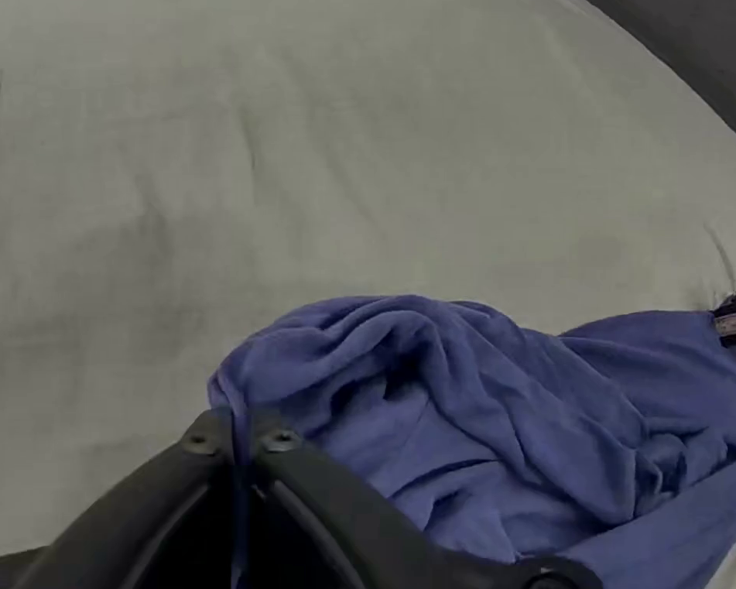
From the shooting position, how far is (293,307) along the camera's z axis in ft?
0.774

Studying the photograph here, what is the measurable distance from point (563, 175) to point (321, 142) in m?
0.226

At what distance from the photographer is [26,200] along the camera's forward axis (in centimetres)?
21.3

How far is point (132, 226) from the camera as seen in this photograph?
23.0cm

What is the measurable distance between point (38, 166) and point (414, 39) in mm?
417

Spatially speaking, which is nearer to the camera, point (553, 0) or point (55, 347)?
point (55, 347)

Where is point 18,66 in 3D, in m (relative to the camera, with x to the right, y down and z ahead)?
(-0.308, -0.205, 0.270)

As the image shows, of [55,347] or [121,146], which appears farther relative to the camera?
[121,146]

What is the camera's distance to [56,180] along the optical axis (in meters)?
0.227

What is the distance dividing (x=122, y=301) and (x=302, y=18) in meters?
0.382

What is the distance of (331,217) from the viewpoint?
0.277 meters

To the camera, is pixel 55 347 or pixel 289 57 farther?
pixel 289 57

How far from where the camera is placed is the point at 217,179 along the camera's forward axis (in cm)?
26.5

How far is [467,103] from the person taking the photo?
0.400 meters

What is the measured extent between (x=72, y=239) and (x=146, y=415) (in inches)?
4.56

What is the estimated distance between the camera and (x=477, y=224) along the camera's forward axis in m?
0.312

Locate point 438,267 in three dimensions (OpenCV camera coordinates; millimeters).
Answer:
(45, -16, 281)

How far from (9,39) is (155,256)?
34.0 cm

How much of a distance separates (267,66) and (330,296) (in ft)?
0.776

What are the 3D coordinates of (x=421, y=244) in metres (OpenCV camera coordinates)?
(0.035, -0.031, 0.286)

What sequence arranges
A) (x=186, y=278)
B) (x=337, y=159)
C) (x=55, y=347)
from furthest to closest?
(x=337, y=159) > (x=186, y=278) > (x=55, y=347)

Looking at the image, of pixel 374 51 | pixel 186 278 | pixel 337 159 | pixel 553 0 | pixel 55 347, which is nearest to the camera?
pixel 55 347

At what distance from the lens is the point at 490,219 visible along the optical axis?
12.51 inches
